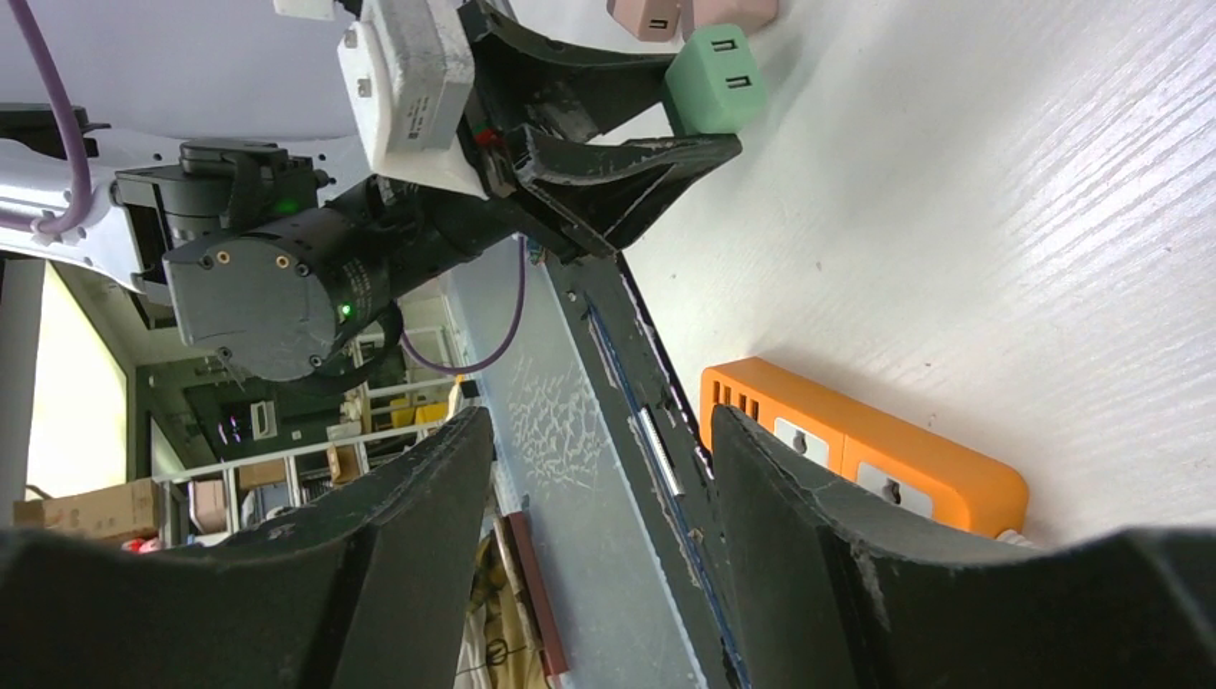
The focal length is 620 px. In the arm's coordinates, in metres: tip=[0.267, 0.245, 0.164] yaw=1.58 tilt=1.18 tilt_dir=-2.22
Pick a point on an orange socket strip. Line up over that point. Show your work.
Orange socket strip: pixel (939, 480)
Where the gripper would land: (996, 335)
Offset right in the picture ≈ 0.007 m, ignoring height (the point only appears left of the landing spot because of the viewpoint)
Offset up in the picture ≈ -0.047 m
Picture right, in the arm's axes = (cos(yaw), sin(yaw)) = (cos(1.58), sin(1.58)) = (-0.009, 1.000)
Picture up, in the arm's axes = (-sin(yaw), cos(yaw)) = (-1.000, -0.009)
Move = offset right × picture right + offset up × picture up = 0.007 × (-0.009, 1.000) + (-0.047) × (-1.000, -0.009) = (0.047, 0.007) m
Goal = tip + move = (0.267, 0.245) + (0.047, 0.007) = (0.314, 0.252) m
Distance to move = √(0.047² + 0.007²) = 0.048 m
Already lined up (within 0.02 m)? 0.048 ≥ 0.02, so no
